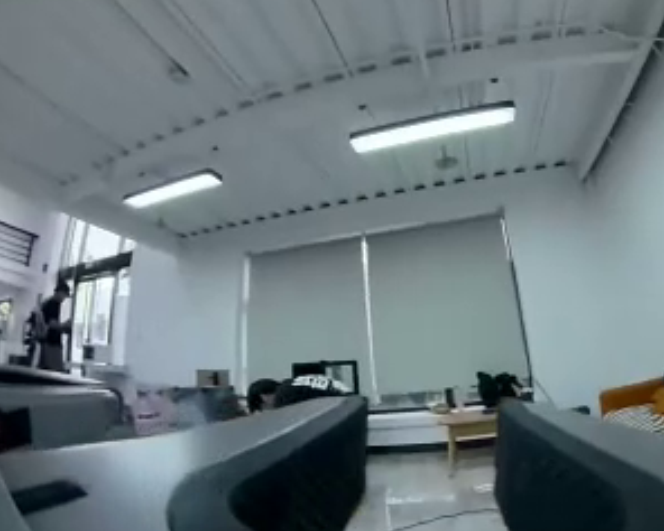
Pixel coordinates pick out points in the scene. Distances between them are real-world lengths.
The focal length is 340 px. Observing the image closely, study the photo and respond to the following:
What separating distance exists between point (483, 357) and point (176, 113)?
363.2 centimetres

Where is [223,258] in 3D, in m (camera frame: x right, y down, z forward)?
(-1.507, -0.083, 4.844)

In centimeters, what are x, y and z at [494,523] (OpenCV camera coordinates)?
(80.0, 148.0, 151.4)

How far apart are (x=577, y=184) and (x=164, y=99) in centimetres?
399.3

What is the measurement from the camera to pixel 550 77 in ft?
6.252

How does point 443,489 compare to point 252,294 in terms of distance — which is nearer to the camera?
point 443,489

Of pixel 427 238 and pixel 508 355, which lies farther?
pixel 427 238

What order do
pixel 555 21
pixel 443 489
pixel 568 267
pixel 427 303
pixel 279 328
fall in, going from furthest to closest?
pixel 279 328 > pixel 427 303 > pixel 568 267 > pixel 443 489 > pixel 555 21

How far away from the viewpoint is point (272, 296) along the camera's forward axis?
457.5 cm

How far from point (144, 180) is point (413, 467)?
12.517 ft

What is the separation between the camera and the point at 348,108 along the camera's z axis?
2.208 meters

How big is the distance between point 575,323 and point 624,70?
2.403m

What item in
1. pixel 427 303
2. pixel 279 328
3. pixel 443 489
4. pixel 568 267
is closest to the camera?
pixel 443 489

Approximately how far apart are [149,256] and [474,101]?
5.333 metres

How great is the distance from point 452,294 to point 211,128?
111.57 inches

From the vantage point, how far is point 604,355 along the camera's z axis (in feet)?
8.431

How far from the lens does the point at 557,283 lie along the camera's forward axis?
2941 mm

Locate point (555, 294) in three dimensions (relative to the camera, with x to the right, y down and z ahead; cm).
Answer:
(222.1, 33.5, 293.4)

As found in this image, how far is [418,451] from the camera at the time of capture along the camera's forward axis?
320.9cm

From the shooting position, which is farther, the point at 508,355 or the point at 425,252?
the point at 425,252

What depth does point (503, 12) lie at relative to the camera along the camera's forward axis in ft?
4.935

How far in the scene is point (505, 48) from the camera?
170.1cm

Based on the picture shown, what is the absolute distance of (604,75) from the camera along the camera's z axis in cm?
176.2
